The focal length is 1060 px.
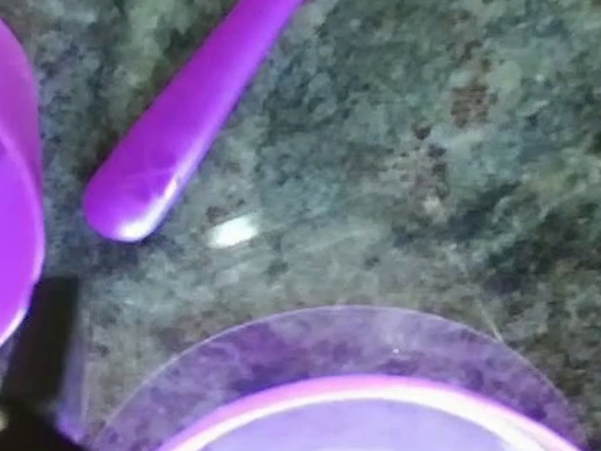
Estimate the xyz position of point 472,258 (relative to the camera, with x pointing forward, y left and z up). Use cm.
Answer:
(31.3, -4.8, -0.9)

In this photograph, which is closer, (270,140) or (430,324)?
(270,140)

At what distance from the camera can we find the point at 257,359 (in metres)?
0.320

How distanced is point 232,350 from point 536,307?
0.090 m

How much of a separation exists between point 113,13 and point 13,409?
171 mm

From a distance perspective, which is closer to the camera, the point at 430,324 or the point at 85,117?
the point at 85,117

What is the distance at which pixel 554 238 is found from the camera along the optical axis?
0.314 m

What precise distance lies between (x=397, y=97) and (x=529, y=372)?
3.98 inches

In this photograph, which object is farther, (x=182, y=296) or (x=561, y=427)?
(x=561, y=427)

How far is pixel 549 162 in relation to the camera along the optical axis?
302 millimetres

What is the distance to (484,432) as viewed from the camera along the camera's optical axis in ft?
1.075

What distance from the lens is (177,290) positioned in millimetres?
307

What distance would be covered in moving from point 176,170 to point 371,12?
0.065m

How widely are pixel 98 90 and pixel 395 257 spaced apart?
98mm

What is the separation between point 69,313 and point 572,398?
0.234 m

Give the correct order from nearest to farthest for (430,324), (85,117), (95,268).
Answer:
(85,117) → (95,268) → (430,324)

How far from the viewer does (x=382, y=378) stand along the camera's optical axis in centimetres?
32.2

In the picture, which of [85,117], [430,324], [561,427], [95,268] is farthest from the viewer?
[561,427]

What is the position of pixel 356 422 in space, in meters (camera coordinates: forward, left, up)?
(0.329, -0.016, -0.060)

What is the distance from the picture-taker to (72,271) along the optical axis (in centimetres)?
30.0

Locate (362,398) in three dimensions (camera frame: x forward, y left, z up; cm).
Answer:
(32.0, -1.8, -5.1)

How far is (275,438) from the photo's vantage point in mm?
327

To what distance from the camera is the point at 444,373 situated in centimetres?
33.1
